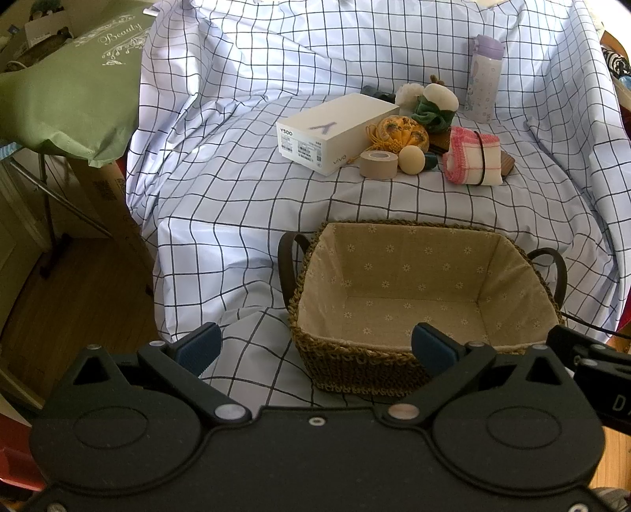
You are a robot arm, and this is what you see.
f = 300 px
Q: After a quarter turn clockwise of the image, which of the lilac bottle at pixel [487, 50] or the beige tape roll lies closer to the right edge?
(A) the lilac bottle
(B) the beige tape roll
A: A
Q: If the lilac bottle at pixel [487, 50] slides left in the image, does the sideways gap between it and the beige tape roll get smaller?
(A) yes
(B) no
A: A
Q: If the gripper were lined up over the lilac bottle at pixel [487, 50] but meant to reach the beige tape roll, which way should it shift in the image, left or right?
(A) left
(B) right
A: A
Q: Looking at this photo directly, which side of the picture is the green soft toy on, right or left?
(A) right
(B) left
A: A
